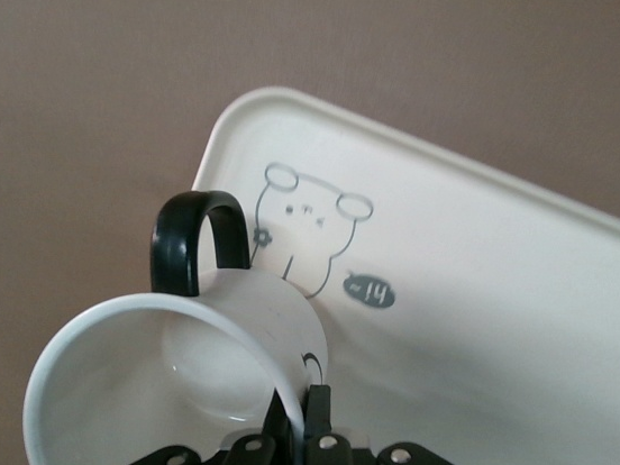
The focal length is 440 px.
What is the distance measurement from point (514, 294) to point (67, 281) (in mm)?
245

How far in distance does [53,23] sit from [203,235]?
5.51 inches

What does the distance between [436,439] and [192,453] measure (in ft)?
0.532

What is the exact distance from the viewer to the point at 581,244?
0.212m

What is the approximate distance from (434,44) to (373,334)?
0.497 ft

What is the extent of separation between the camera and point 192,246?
0.150 meters

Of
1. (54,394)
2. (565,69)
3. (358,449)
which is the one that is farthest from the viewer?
(565,69)

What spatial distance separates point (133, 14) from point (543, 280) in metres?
0.255

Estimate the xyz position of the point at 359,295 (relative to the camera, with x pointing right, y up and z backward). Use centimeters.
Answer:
(2.7, -3.4, -22.9)

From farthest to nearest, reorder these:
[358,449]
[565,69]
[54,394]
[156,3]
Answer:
[156,3] > [565,69] > [54,394] > [358,449]

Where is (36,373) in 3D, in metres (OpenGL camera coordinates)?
(-0.092, -0.048, -0.148)

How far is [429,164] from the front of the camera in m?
0.220

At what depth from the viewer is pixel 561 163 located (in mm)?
212

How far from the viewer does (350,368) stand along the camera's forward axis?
0.763 ft

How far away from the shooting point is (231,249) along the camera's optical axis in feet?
0.629

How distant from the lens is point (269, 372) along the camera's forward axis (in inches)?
5.21

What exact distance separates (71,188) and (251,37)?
0.422 feet

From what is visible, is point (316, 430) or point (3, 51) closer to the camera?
point (316, 430)

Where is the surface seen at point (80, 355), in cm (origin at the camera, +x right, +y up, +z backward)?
(-8.1, -4.4, -15.5)

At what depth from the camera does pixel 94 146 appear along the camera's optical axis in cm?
24.4

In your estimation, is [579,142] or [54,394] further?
[579,142]

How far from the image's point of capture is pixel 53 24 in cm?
24.2
